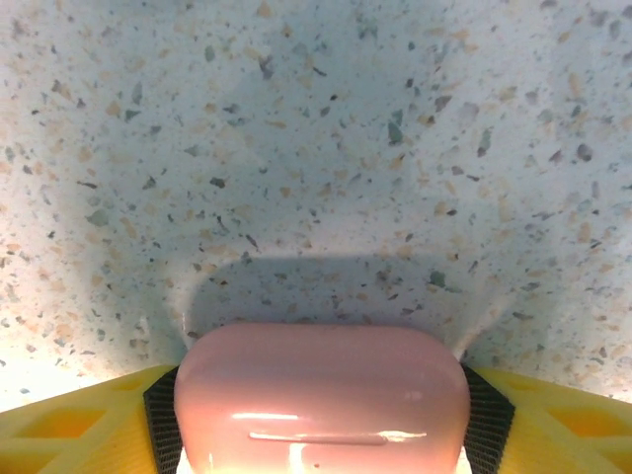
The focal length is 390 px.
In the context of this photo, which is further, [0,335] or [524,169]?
[0,335]

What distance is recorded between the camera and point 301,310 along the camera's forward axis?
0.282ft

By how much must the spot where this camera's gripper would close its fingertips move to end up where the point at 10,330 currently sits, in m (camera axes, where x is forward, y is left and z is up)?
(0.000, 0.076, 0.013)

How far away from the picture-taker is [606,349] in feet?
0.28

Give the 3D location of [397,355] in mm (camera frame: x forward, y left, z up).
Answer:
(73, -15, -22)

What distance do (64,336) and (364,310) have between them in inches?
2.87

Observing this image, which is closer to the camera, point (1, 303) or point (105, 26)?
point (105, 26)

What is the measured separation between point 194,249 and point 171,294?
0.01 metres

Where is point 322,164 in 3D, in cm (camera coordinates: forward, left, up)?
(7.3, -0.1, 1.4)

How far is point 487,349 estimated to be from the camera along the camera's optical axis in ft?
0.28

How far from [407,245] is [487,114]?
0.092 ft

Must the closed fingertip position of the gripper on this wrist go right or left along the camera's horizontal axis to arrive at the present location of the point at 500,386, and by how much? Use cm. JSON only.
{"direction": "right", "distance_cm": 3.4}

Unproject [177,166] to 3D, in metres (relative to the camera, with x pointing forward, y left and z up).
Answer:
(0.075, 0.027, 0.014)

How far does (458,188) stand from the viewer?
0.239ft

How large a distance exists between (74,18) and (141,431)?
2.92 inches

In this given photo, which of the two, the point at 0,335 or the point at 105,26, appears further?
the point at 0,335

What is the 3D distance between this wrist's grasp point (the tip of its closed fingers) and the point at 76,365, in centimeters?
6.2

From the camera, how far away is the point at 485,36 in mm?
63

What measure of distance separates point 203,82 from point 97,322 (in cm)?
6.1

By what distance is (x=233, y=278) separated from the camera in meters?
0.08

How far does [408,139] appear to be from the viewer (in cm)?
7.0

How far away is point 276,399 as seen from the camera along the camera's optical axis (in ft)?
0.23

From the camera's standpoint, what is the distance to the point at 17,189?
7.9 cm

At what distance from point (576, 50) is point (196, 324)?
91mm
